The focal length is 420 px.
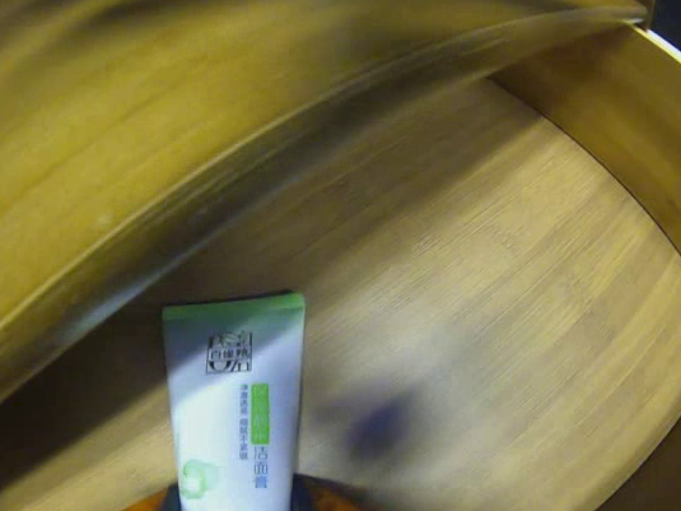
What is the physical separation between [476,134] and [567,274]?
0.08 m

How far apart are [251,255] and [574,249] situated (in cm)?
14.1

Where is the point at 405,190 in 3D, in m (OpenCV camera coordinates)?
(0.026, -0.030, 0.164)

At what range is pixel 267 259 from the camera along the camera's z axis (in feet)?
0.50

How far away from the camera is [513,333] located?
0.16 metres

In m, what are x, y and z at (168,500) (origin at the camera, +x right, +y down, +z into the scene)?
(-0.055, 0.094, 0.109)

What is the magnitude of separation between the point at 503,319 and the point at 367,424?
72 millimetres

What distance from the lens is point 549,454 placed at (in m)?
0.15

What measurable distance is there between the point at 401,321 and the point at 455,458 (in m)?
0.07

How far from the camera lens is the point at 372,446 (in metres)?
0.14

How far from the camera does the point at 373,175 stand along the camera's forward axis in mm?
164

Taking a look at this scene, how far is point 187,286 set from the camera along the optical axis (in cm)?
14.7

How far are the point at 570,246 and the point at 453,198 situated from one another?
0.199 feet

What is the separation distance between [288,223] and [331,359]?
6.0 cm

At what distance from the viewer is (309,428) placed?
14.0 cm

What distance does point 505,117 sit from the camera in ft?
0.58

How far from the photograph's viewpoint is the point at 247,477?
113 mm

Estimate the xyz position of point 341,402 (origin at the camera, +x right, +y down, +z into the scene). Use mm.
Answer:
(2, 61, 144)
